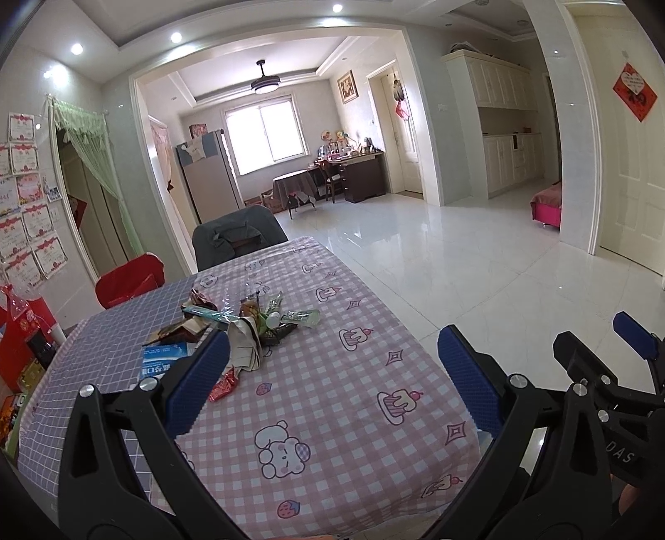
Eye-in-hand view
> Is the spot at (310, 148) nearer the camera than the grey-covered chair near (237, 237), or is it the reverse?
the grey-covered chair near (237, 237)
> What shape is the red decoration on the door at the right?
Diamond-shaped
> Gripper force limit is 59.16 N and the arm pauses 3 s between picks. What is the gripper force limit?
The gripper force limit is 59.16 N.
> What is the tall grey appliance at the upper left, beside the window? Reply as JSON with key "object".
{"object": "refrigerator"}
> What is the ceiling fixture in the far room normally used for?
It is normally used to light the room.
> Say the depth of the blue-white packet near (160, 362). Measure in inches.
13.8in
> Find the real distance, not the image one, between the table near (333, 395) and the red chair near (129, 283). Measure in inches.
50.6in
